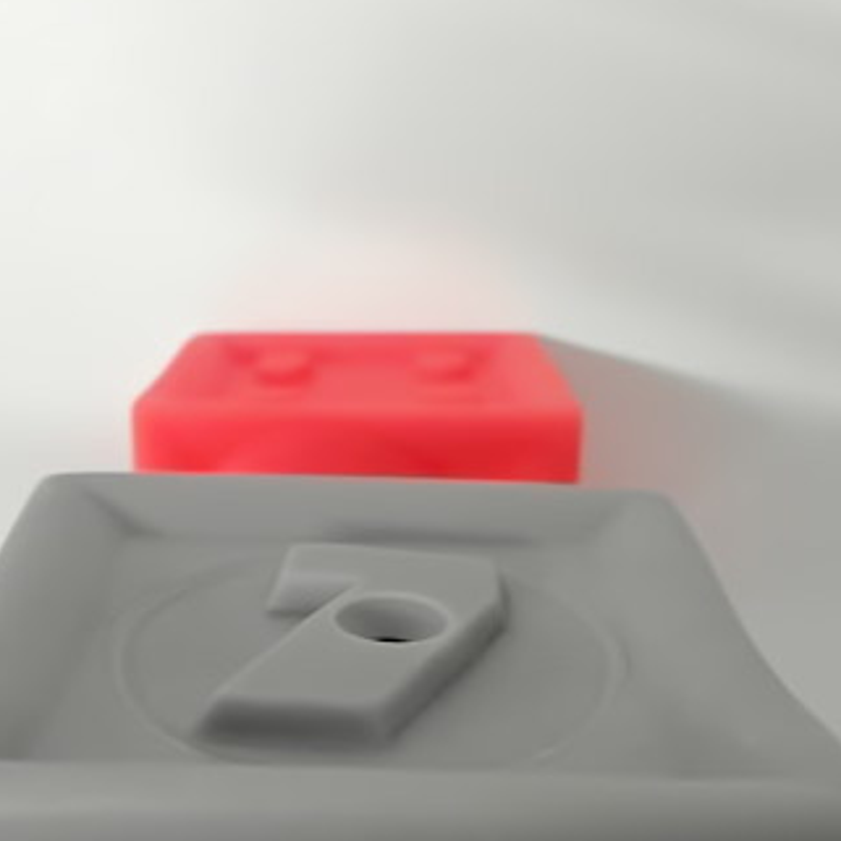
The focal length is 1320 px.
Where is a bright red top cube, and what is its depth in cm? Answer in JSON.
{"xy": [286, 404], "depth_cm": 16.1}
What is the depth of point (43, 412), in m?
0.211
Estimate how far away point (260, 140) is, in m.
0.199
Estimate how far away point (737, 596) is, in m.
0.220
